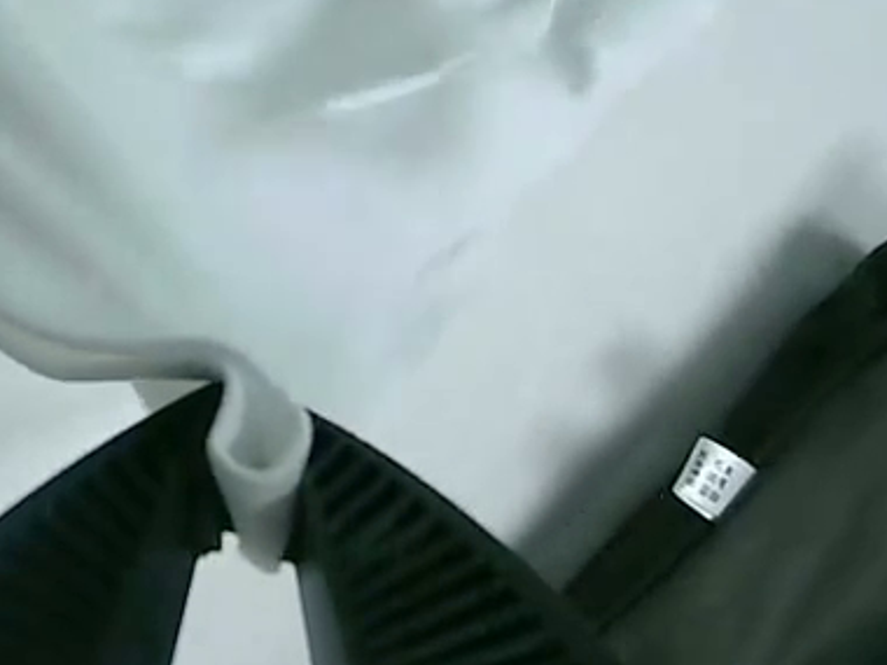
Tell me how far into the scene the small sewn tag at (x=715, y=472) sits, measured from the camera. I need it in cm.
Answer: Approximately 22.5 cm
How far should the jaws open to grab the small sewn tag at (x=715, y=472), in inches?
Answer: Approximately 0.5 in
